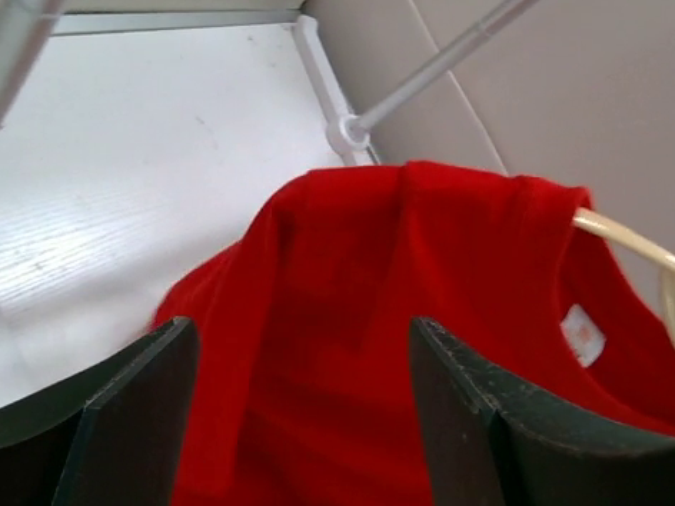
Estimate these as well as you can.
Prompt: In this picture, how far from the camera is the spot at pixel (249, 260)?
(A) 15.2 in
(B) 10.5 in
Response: (B)

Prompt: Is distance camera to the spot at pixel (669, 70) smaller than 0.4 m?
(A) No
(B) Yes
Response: (A)

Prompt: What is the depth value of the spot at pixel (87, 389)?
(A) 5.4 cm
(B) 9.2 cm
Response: (B)

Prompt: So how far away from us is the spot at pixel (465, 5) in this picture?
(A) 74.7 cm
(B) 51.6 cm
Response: (A)

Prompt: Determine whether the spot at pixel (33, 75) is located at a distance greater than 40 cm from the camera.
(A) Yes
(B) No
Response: (A)

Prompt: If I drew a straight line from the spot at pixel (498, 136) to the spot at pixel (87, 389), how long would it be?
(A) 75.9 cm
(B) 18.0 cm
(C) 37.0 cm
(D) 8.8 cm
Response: (A)

